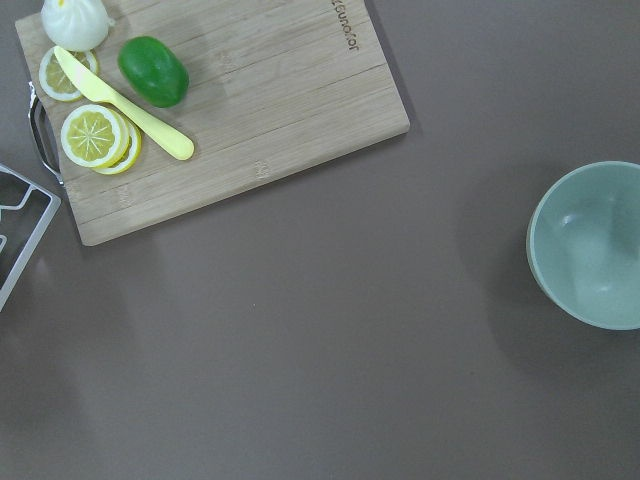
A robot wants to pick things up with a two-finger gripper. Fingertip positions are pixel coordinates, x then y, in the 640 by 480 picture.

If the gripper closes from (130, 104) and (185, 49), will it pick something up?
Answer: Yes

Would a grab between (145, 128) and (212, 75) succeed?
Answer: No

